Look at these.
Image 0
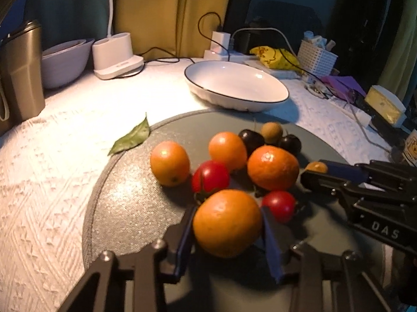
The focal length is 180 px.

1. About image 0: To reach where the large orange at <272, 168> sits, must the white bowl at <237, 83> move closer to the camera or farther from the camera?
closer
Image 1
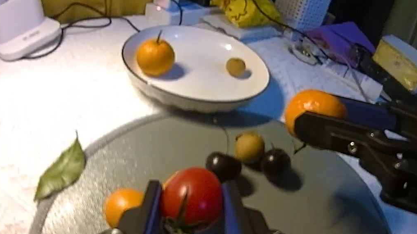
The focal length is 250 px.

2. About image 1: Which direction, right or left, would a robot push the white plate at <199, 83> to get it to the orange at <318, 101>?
right
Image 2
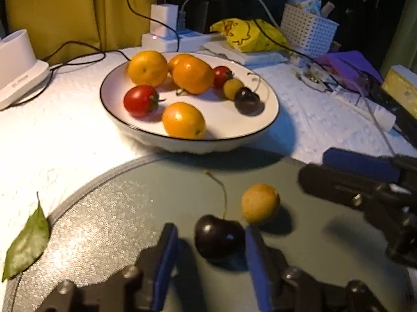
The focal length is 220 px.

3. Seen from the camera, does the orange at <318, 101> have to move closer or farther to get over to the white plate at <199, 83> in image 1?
farther
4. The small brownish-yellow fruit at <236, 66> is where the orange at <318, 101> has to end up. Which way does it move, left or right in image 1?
left
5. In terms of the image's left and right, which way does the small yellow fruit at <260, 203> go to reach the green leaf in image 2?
left
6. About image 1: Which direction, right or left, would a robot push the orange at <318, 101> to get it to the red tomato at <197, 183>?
left
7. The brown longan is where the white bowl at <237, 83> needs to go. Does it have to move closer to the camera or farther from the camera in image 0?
closer
